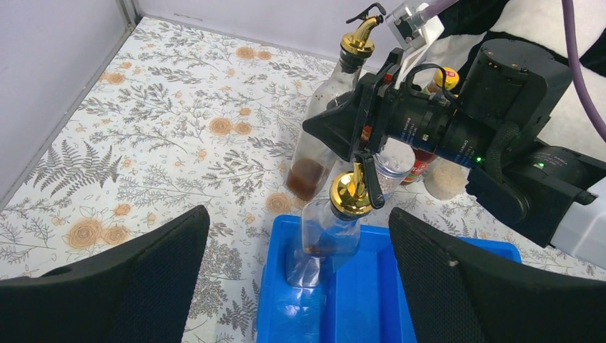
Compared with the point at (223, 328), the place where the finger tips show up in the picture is higher.
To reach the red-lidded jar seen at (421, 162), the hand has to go right.
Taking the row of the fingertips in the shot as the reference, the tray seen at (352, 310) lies below it.
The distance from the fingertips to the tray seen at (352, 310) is 13 inches.
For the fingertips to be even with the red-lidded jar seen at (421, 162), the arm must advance 10 inches.
